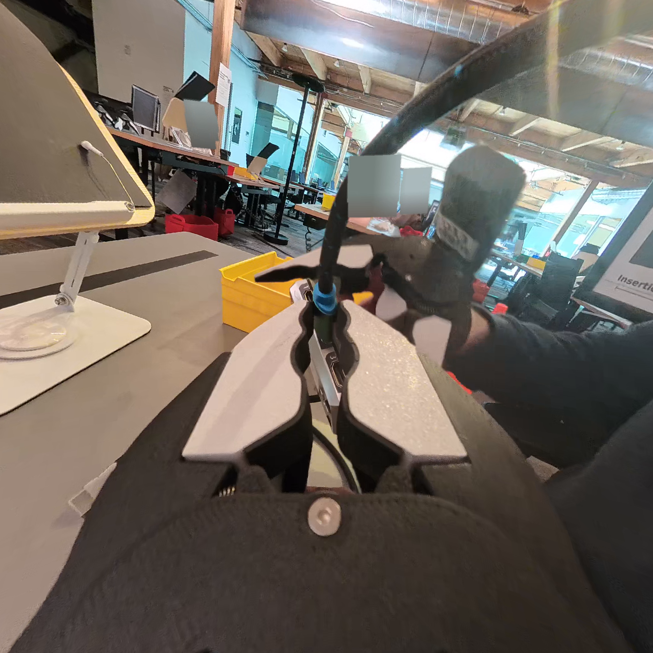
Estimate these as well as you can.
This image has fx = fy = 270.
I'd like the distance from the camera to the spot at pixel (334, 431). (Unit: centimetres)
The camera is 14.5 centimetres from the spot at pixel (334, 431).
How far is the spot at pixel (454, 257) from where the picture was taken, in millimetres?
I'd estimate 227 millimetres.
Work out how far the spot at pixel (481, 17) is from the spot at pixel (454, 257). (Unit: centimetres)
That's roughly 412.9 centimetres.
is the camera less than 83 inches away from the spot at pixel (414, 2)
No
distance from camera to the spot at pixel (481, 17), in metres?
Close to 2.700 metres.
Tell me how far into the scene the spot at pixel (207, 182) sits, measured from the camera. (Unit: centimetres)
307.5 centimetres from the camera.
